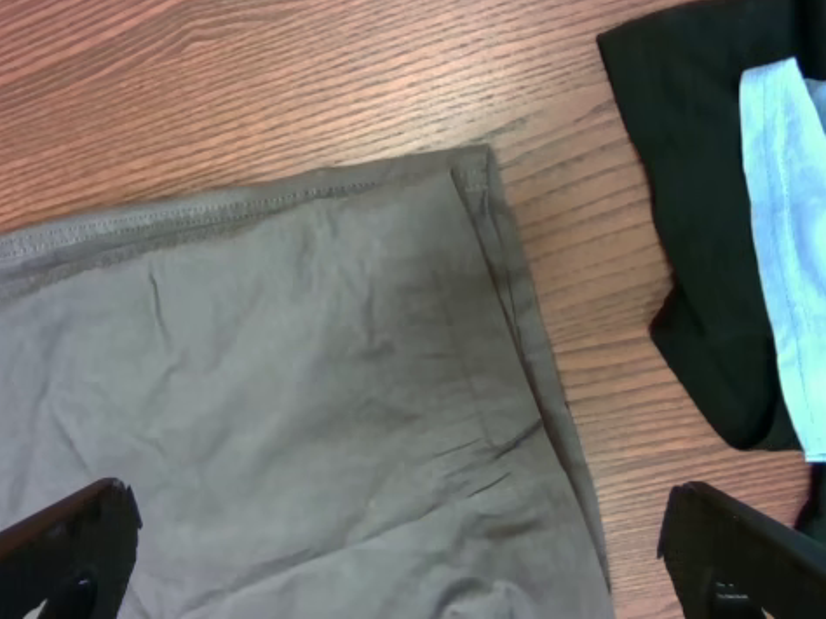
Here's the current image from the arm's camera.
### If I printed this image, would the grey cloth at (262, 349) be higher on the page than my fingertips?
yes

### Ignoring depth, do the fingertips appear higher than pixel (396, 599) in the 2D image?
yes

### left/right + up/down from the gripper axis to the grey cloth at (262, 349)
left 7.9 centimeters, then down 8.6 centimeters

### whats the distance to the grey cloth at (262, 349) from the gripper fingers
approx 23.9 centimeters

